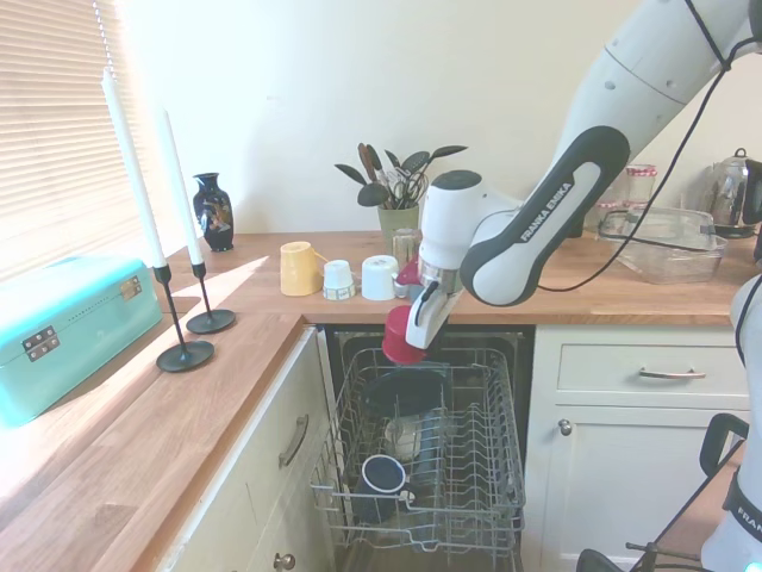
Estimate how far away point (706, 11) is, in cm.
42.7
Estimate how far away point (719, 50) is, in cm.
44.8
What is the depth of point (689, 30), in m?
0.437
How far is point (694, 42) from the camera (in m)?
0.440
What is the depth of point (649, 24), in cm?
45.3
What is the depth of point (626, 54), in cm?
47.1
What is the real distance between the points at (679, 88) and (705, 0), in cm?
7.5
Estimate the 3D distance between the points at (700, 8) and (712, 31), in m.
0.024
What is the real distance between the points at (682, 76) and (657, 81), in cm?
2.2
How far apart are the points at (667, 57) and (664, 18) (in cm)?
3.5
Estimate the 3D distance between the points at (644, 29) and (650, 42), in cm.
1.5
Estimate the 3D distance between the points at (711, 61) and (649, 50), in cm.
5.9
